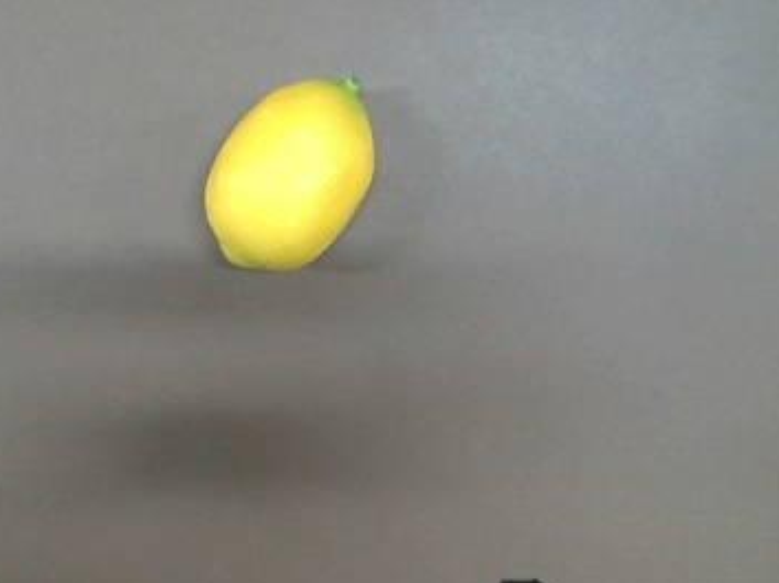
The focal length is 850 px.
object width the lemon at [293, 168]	6.8 cm
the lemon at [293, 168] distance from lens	33.8 cm
